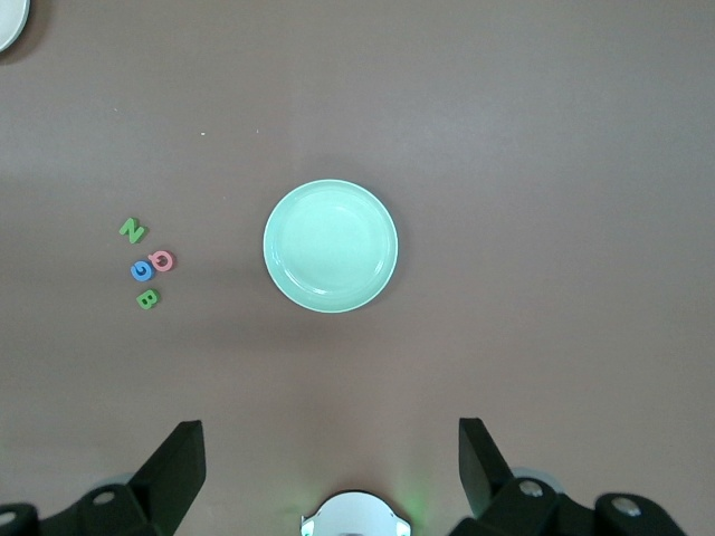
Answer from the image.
Estimate depth: point x=371, y=257.

About 658 mm.

Say the depth of point x=304, y=384.

About 704 mm.

Report the depth value at point x=549, y=386.

About 692 mm.

depth of point x=449, y=334

About 681 mm.

Could you estimate how far point x=467, y=132 is from the camera?

About 625 mm.

whether point x=478, y=56 is farther from the viewer than point x=397, y=458

No.

how far between point x=304, y=384 and point x=449, y=334

About 248 mm.

